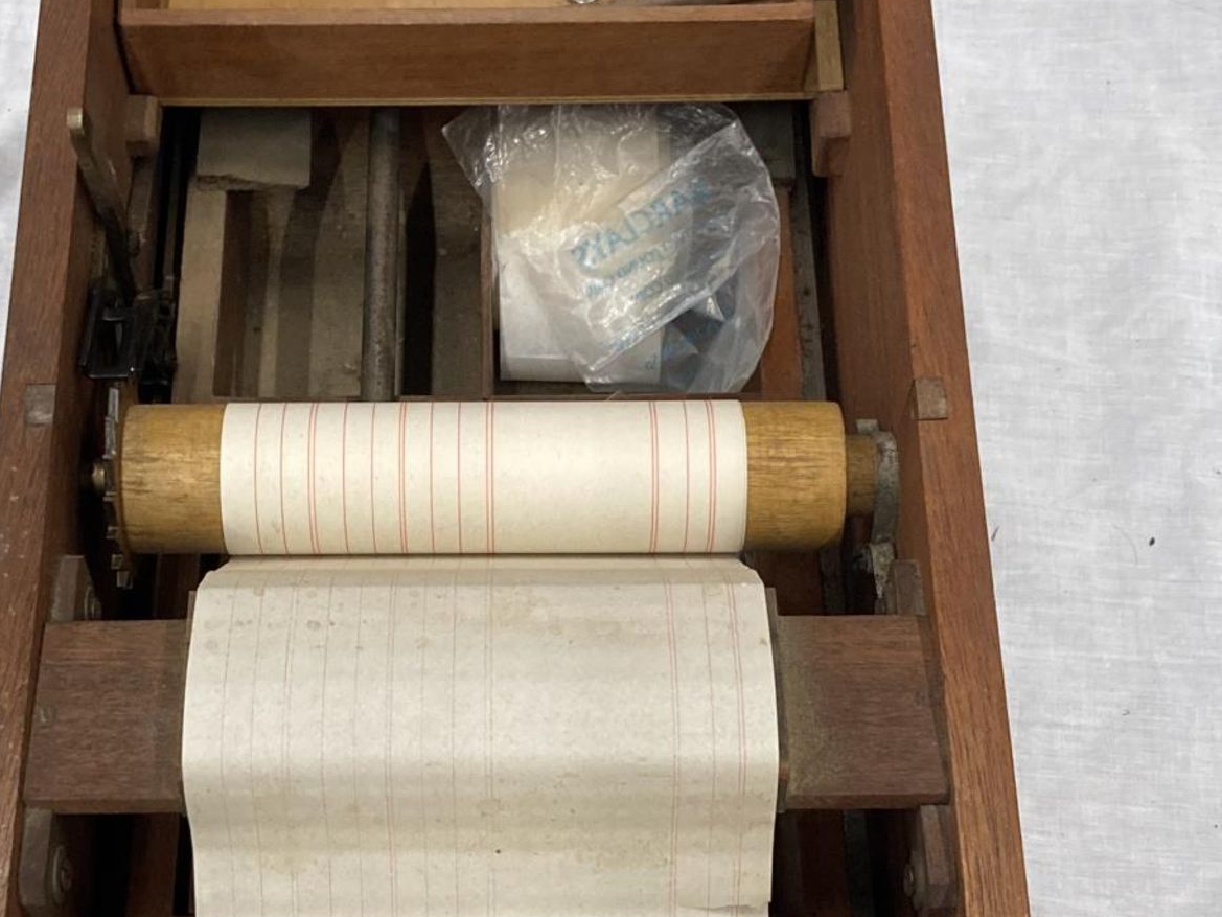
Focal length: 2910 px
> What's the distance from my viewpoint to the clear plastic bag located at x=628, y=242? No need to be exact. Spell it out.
eighty-five centimetres
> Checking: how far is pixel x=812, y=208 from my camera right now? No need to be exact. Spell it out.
eighty-six centimetres
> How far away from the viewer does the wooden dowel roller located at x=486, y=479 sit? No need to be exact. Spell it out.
seventy-three centimetres
